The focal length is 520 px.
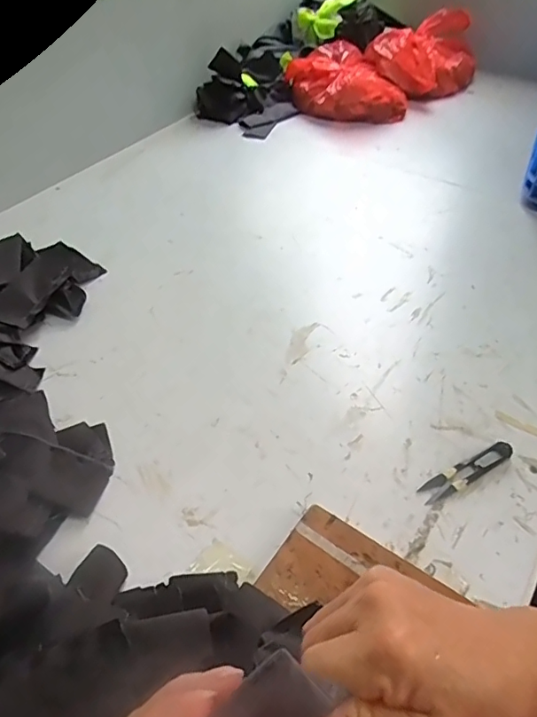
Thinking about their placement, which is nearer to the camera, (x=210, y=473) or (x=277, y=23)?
(x=210, y=473)

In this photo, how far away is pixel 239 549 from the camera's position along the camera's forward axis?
0.44 metres

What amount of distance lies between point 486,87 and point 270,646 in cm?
117.2

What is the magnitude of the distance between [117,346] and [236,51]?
82.5 cm

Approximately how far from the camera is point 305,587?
0.40 metres

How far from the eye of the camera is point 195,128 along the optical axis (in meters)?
1.04

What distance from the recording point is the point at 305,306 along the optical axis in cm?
66.2

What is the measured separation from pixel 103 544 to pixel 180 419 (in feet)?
0.50

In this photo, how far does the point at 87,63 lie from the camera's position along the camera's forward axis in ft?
2.52

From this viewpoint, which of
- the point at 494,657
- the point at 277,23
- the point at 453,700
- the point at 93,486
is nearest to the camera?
the point at 453,700

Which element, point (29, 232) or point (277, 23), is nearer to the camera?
point (29, 232)

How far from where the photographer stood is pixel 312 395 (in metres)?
0.55

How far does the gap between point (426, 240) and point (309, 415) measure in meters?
0.35

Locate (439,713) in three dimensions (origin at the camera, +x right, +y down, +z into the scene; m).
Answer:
(0.068, 0.141, 0.205)

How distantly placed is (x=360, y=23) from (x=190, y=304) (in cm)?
90.0

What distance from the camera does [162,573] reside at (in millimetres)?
424

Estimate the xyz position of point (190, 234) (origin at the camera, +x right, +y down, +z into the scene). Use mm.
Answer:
(-117, -185, 774)

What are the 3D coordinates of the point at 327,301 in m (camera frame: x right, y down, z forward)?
(0.076, -0.074, 0.668)

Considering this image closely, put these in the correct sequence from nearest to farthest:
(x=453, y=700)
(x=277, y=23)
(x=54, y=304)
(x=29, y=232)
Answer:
1. (x=453, y=700)
2. (x=54, y=304)
3. (x=29, y=232)
4. (x=277, y=23)

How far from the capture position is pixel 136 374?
1.945ft

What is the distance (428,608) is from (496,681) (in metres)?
0.04

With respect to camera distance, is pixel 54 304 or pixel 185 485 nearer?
pixel 185 485

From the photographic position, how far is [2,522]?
0.42 m
